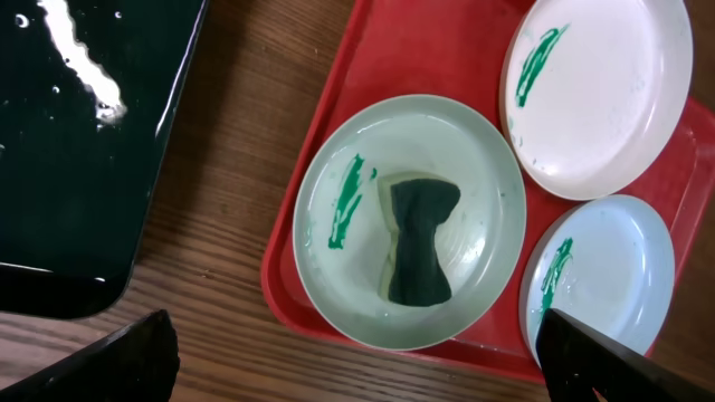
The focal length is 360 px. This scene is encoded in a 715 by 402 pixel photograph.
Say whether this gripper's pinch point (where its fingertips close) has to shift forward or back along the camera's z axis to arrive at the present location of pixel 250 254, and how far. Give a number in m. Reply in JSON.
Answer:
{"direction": "forward", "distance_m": 0.149}

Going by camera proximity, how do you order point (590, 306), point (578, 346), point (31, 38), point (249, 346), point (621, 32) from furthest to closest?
point (590, 306), point (621, 32), point (249, 346), point (31, 38), point (578, 346)

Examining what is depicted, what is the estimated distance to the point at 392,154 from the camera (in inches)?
10.43

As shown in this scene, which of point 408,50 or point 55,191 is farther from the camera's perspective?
point 408,50

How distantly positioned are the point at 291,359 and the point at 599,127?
32.6 cm

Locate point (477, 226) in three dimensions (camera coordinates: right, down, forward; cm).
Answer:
(9.8, 1.9, 29.6)

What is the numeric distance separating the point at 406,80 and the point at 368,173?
0.073 m

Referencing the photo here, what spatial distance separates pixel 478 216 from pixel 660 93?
197 millimetres

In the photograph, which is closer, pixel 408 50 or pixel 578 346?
pixel 578 346

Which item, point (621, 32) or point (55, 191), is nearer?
point (55, 191)

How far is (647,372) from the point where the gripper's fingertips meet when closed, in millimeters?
61

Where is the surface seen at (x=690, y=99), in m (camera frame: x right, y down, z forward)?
(0.320, -0.098, 0.345)

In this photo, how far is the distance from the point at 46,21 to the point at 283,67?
0.414 feet

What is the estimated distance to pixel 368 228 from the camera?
267mm

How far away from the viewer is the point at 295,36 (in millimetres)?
236

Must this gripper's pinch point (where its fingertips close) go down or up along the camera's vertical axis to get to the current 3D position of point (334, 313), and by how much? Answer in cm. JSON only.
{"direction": "down", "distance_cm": 4.5}

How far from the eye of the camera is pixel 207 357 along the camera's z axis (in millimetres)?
243

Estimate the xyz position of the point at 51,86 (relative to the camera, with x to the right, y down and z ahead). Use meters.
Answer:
(-0.168, -0.064, 0.197)

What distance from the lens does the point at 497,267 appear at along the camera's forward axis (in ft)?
0.973

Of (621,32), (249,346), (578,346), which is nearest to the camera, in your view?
(578,346)

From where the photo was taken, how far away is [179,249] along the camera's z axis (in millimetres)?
229

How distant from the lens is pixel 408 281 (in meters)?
0.249

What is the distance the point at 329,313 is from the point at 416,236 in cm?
8.1

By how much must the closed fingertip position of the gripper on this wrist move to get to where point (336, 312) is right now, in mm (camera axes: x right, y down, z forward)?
(-14, 45, 166)

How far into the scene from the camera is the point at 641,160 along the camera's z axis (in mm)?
316

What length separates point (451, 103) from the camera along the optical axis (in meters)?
0.257

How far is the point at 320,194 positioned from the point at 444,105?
0.109 metres
